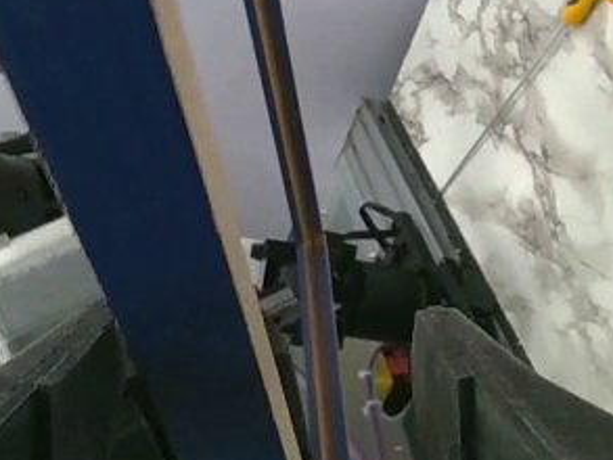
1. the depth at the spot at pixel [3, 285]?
178 mm.
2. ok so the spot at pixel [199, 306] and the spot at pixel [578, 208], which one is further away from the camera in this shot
The spot at pixel [578, 208].
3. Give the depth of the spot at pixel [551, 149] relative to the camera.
542 mm.
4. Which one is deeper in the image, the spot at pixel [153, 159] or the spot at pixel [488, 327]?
The spot at pixel [488, 327].
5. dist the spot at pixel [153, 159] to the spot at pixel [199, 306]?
24 mm.
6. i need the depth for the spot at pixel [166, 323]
111 mm.
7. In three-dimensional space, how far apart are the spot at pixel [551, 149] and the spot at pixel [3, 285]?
434 mm.
